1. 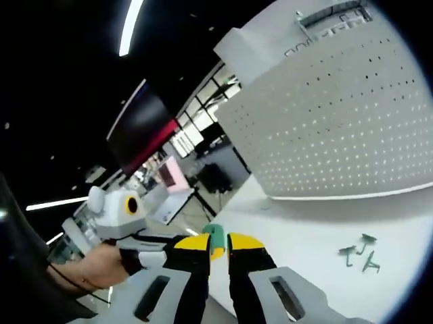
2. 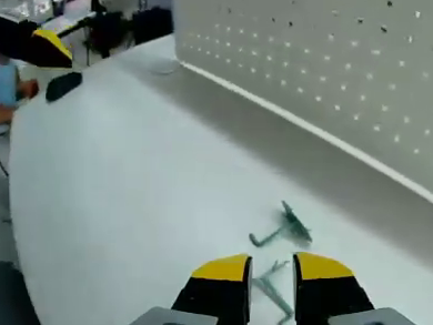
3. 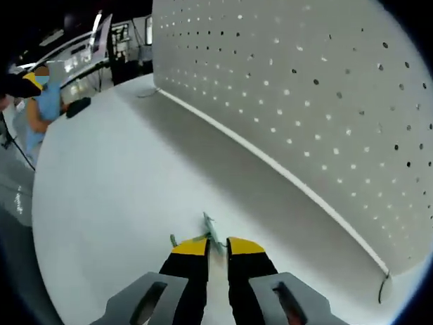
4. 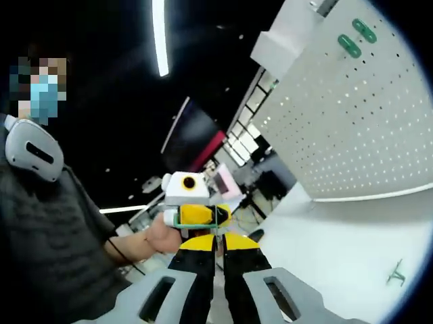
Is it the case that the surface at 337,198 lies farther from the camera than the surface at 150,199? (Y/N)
N.
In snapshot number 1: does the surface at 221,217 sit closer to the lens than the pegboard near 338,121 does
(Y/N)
N.
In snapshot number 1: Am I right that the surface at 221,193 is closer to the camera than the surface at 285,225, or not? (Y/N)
N.
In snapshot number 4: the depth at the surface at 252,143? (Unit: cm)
531.8
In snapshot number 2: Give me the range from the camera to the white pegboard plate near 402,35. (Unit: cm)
13.2
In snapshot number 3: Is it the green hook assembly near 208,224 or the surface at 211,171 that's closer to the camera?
green hook assembly near 208,224
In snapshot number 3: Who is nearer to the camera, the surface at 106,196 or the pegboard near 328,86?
pegboard near 328,86
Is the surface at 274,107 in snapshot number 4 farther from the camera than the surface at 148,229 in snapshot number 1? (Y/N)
Y.
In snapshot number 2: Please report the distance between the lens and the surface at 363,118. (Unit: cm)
21.1
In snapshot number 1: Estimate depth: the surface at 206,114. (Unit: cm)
462.9
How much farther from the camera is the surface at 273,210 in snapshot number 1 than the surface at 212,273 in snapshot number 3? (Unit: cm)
34.0
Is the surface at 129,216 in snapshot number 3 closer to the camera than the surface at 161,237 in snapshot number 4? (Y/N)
Y.
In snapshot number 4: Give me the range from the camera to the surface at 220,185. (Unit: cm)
105.4
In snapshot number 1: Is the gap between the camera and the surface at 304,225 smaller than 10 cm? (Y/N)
N.
